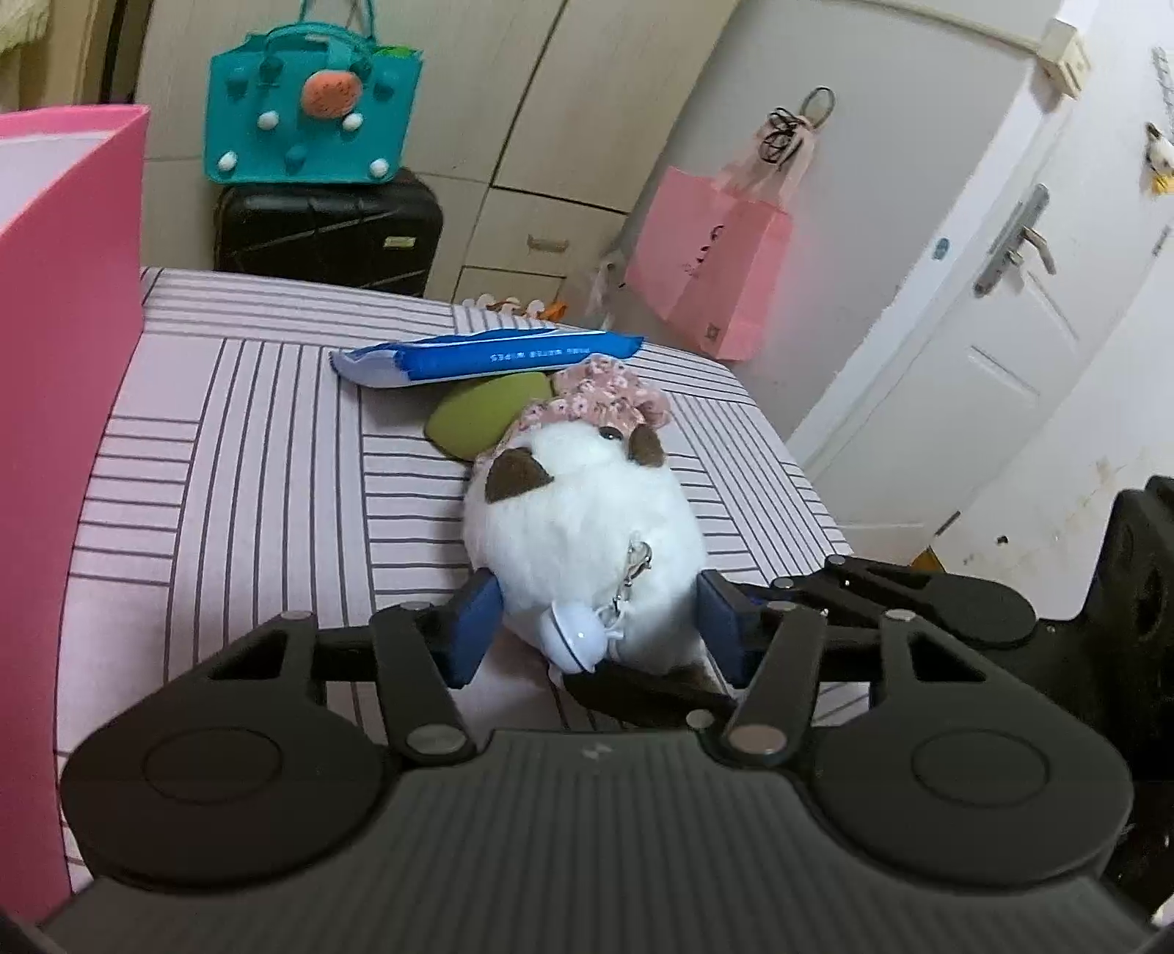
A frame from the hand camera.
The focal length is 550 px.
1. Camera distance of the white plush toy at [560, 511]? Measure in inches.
It's about 5.7 inches away.
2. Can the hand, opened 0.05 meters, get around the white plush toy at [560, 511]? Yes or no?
no
